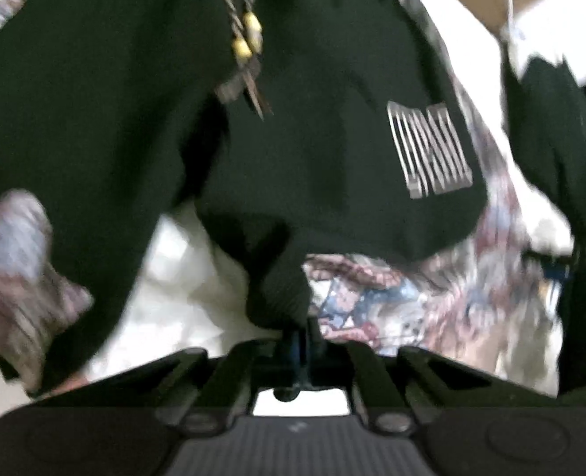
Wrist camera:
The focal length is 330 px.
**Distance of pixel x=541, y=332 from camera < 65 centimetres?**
Yes

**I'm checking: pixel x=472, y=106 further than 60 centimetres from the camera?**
No

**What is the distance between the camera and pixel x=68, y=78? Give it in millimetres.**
145 millimetres

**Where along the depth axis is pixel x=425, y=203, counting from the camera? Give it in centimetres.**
23.0 centimetres

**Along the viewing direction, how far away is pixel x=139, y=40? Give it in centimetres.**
16.7 centimetres

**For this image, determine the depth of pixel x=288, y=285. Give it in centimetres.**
14.5 centimetres

